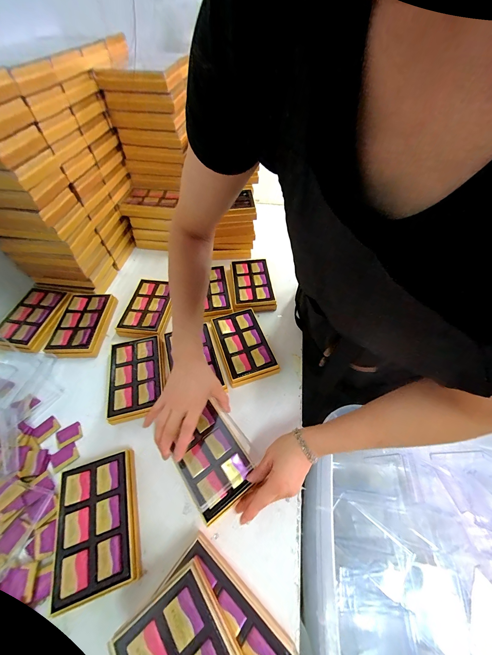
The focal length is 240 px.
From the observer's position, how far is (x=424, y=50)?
121 mm

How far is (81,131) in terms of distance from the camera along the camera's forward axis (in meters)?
0.530

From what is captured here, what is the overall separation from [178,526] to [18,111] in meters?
0.720

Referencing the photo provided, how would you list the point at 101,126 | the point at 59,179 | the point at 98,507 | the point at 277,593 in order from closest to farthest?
the point at 277,593 < the point at 98,507 < the point at 59,179 < the point at 101,126

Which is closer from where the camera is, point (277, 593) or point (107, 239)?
point (277, 593)

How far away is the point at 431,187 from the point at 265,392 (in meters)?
0.419

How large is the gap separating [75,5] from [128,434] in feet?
4.592

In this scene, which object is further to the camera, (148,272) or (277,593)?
(148,272)

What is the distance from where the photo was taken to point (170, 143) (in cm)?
78.9

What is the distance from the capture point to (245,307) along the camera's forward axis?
592 millimetres

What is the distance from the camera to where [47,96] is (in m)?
0.451

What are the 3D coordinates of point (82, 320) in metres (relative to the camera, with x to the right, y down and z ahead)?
(-0.384, -0.016, 0.574)

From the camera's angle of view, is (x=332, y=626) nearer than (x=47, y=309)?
Yes

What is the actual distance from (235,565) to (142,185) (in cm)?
92.6

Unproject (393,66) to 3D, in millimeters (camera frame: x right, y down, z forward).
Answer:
(79, -141, 132)

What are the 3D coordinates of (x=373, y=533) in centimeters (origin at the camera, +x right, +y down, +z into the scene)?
(34.0, 55.1, 65.4)

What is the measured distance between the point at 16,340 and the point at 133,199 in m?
0.462

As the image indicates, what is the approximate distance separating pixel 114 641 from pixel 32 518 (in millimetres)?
216

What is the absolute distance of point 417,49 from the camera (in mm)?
123

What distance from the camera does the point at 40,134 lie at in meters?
0.441

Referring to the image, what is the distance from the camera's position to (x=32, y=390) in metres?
0.485

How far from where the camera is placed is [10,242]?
56.6cm

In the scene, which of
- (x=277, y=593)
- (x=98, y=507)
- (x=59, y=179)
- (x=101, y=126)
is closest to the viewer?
(x=277, y=593)
